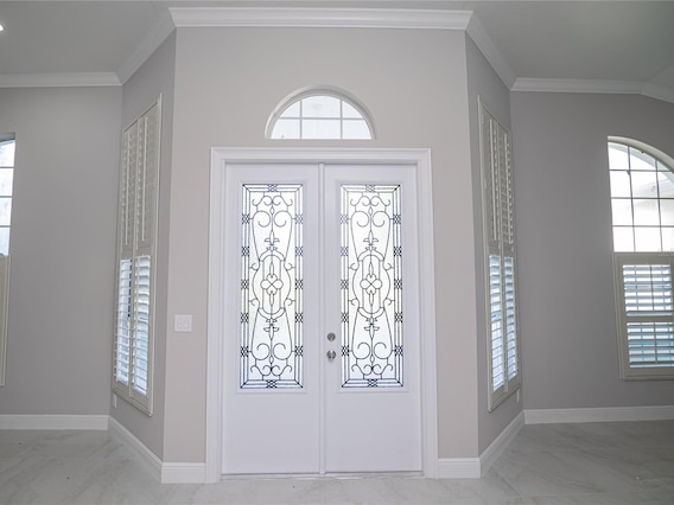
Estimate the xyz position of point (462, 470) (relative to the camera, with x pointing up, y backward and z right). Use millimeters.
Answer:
(-1491, -2943, 854)

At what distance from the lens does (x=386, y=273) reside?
121 inches

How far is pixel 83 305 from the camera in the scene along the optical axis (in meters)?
3.84

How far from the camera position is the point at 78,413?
378 cm

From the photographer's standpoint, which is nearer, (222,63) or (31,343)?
(222,63)

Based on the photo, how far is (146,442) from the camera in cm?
311

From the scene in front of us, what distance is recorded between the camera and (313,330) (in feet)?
9.84

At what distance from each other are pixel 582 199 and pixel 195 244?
3.70 metres

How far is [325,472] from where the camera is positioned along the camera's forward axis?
293 centimetres

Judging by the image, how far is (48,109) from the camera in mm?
4005

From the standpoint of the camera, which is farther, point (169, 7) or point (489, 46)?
point (489, 46)

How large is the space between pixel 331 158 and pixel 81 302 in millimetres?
2715

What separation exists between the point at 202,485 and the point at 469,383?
1933 millimetres

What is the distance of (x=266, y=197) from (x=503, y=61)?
2.51 meters

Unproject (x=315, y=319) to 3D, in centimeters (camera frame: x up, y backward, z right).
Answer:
(-48, -301, -16)

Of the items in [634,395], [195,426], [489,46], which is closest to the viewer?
[195,426]

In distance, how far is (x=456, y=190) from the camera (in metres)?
3.09

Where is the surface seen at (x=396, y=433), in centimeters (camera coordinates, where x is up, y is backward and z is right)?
(-126, -298, 42)

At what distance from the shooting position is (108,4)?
2.98 metres

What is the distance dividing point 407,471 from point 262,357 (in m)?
1.27

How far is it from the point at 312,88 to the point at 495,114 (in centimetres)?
168

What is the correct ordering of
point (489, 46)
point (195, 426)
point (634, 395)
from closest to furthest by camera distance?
point (195, 426)
point (489, 46)
point (634, 395)
